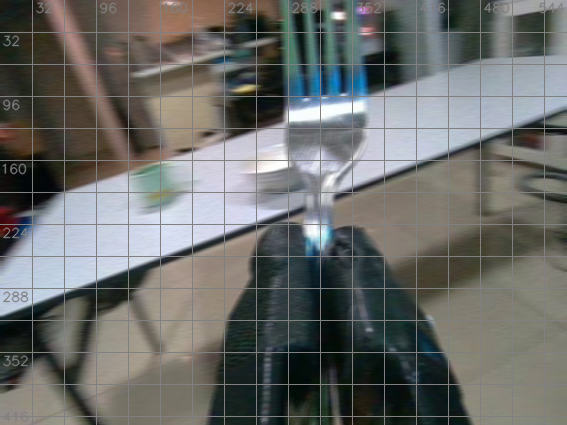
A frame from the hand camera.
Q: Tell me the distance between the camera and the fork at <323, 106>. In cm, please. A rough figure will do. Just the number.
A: 12
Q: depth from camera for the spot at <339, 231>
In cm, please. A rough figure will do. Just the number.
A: 9
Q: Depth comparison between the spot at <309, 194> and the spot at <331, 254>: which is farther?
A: spot at <309, 194>
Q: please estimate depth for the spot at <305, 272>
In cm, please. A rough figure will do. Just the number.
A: 7
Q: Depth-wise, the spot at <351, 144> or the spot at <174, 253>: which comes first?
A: spot at <351, 144>
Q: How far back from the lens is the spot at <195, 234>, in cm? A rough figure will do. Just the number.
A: 60
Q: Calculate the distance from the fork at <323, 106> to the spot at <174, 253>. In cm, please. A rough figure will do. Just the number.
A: 50
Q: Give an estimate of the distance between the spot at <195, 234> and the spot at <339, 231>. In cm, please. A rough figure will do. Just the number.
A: 54
